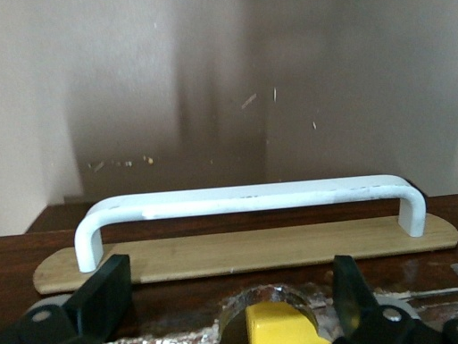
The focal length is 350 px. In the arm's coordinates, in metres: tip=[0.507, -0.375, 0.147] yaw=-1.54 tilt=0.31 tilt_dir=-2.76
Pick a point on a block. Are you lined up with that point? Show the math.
Block: at (284, 323)
Where the gripper would land: (231, 264)
Offset right in the image ≈ 0.021 m
Offset up in the image ≈ -0.018 m
Image right, in the arm's axes = (cos(yaw), sin(yaw)) = (cos(-1.54), sin(-1.54)) = (0.031, -1.000)
Image up, in the arm's axes = (-sin(yaw), cos(yaw)) = (1.000, 0.031)
Move = offset right × image right + offset up × image up = 0.021 × (0.031, -1.000) + (-0.018) × (1.000, 0.031) = (-0.017, -0.022) m
New position = tip + move = (0.507, -0.375) + (-0.017, -0.022) = (0.490, -0.397) m
Distance to move = √((-0.017)² + (-0.022)²) = 0.028 m
Lined up (within 0.02 m)? 0.028 ≥ 0.02, so no
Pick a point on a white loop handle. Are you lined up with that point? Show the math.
White loop handle: at (250, 205)
Where the gripper would land: (231, 264)
Offset right in the image ≈ 0.010 m
Offset up in the image ≈ 0.030 m
Image right, in the arm's axes = (cos(yaw), sin(yaw)) = (cos(-1.54), sin(-1.54)) = (0.031, -1.000)
Image up, in the arm's axes = (-sin(yaw), cos(yaw)) = (1.000, 0.031)
Move = offset right × image right + offset up × image up = 0.010 × (0.031, -1.000) + 0.030 × (1.000, 0.031) = (0.030, -0.009) m
New position = tip + move = (0.507, -0.375) + (0.030, -0.009) = (0.537, -0.384) m
Distance to move = √(0.030² + (-0.009)²) = 0.031 m
Lined up (within 0.02 m)? 0.031 ≥ 0.02, so no
